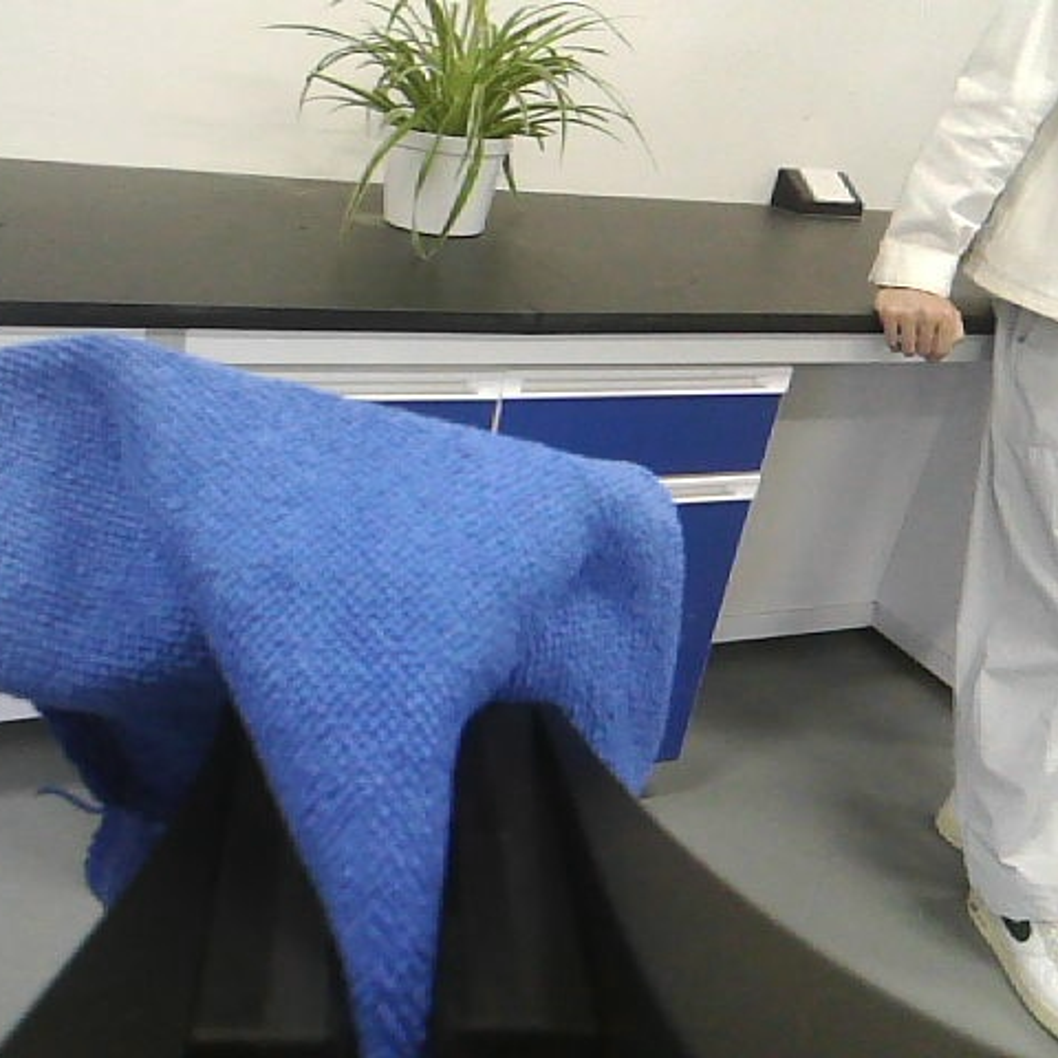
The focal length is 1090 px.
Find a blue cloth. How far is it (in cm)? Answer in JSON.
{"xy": [239, 574], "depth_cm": 10.1}
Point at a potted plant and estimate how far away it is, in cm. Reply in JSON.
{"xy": [446, 113], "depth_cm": 141.9}
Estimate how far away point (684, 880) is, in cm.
8.1
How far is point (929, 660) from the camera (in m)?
2.098
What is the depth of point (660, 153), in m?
1.991
